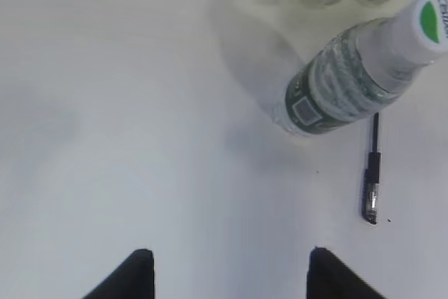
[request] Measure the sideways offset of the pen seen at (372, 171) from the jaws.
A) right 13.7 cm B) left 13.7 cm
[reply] A
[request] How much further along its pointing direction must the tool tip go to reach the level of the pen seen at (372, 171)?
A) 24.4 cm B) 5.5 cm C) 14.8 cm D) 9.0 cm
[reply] A
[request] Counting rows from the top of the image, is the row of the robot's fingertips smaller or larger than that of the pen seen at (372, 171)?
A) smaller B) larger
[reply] B
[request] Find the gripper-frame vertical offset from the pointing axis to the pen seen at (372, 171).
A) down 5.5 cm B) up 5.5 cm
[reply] A
